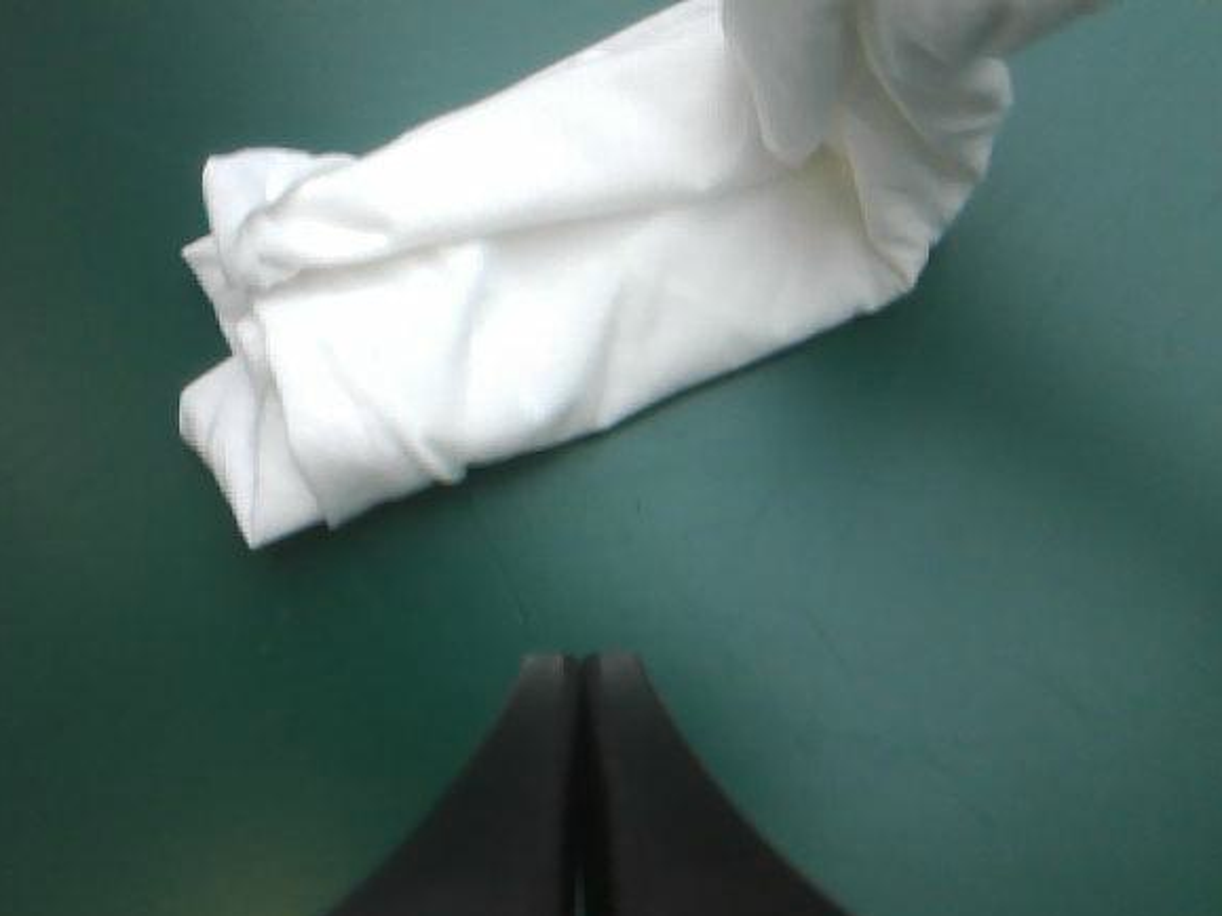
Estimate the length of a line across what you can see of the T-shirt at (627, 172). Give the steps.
True size ≈ 13.1 cm
Edges: (586, 48), (698, 383)
Apparent size = √((698 - 586)² + (383 - 48)²) = 353 px
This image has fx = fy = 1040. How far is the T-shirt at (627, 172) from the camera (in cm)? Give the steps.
Distance = focal length · true size / apparent size = 1040 · 13.1 / 353 = 38.6 cm
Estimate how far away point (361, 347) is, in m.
0.336
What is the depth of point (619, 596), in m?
0.350
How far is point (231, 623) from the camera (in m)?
0.359
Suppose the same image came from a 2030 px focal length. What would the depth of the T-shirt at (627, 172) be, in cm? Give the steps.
Distance = focal length · true size / apparent size = 2030 · 13.1 / 353 = 75.3 cm
